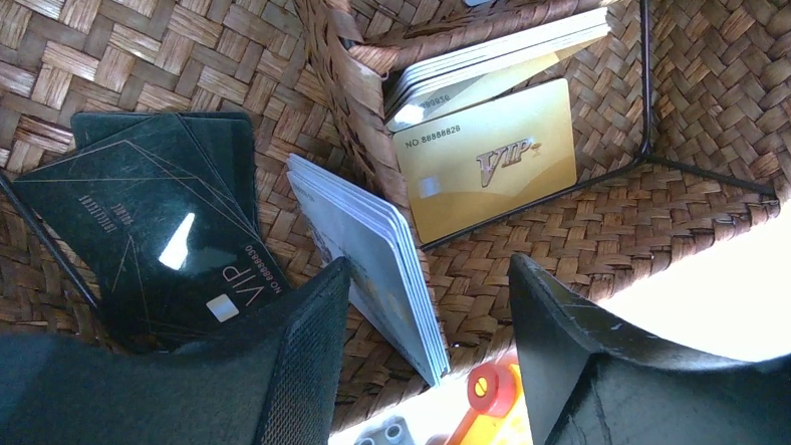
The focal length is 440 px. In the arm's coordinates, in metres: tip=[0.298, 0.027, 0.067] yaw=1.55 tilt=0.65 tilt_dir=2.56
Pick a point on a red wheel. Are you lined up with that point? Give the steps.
Red wheel: at (492, 387)
Spot straight below the gripper: (388, 215)
Offset right in the picture ≈ 0.051 m
Offset up in the picture ≈ -0.101 m
Picture right, in the arm's axes = (cos(yaw), sin(yaw)) = (cos(1.55), sin(1.55)) = (0.021, 1.000)
Picture up, in the arm's axes = (-sin(yaw), cos(yaw)) = (-1.000, 0.021)
Move = offset right × picture right + offset up × picture up = 0.051 × (0.021, 1.000) + (-0.101) × (-1.000, 0.021) = (0.102, 0.049) m
Target = tip + move = (0.298, 0.027) + (0.102, 0.049) = (0.400, 0.076) m
Distance to move = √(0.102² + 0.049²) = 0.113 m
Lined up (within 0.02 m)? 0.113 ≥ 0.02, so no
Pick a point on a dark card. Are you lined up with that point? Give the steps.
Dark card: at (128, 198)
Spot straight below the gripper: (388, 215)
Offset right in the picture ≈ -0.097 m
Offset up in the picture ≈ 0.019 m
Picture right, in the arm's axes = (cos(yaw), sin(yaw)) = (cos(1.55), sin(1.55)) = (0.021, 1.000)
Picture up, in the arm's axes = (-sin(yaw), cos(yaw)) = (-1.000, 0.021)
Move = offset right × picture right + offset up × picture up = -0.097 × (0.021, 1.000) + 0.019 × (-1.000, 0.021) = (-0.021, -0.097) m
Target = tip + move = (0.298, 0.027) + (-0.021, -0.097) = (0.277, -0.070) m
Distance to move = √((-0.021)² + (-0.097)²) = 0.099 m
Lined up (within 0.02 m)? 0.099 ≥ 0.02, so no
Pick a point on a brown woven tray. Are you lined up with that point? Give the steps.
Brown woven tray: at (128, 38)
Spot straight below the gripper: (388, 215)
Offset right in the picture ≈ -0.087 m
Offset up in the picture ≈ 0.074 m
Picture right, in the arm's axes = (cos(yaw), sin(yaw)) = (cos(1.55), sin(1.55)) = (0.021, 1.000)
Picture up, in the arm's axes = (-sin(yaw), cos(yaw)) = (-1.000, 0.021)
Move = offset right × picture right + offset up × picture up = -0.087 × (0.021, 1.000) + 0.074 × (-1.000, 0.021) = (-0.076, -0.085) m
Target = tip + move = (0.298, 0.027) + (-0.076, -0.085) = (0.222, -0.058) m
Distance to move = √((-0.076)² + (-0.085)²) = 0.114 m
Lined up (within 0.02 m)? 0.114 ≥ 0.02, so no
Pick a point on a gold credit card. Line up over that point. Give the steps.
Gold credit card: at (486, 158)
Spot straight below the gripper: (388, 215)
Offset right in the picture ≈ 0.047 m
Offset up in the picture ≈ 0.024 m
Picture right, in the arm's axes = (cos(yaw), sin(yaw)) = (cos(1.55), sin(1.55)) = (0.021, 1.000)
Picture up, in the arm's axes = (-sin(yaw), cos(yaw)) = (-1.000, 0.021)
Move = offset right × picture right + offset up × picture up = 0.047 × (0.021, 1.000) + 0.024 × (-1.000, 0.021) = (-0.023, 0.048) m
Target = tip + move = (0.298, 0.027) + (-0.023, 0.048) = (0.275, 0.075) m
Distance to move = √((-0.023)² + 0.048²) = 0.053 m
Lined up before moving (within 0.02 m)? 0.053 ≥ 0.02, so no
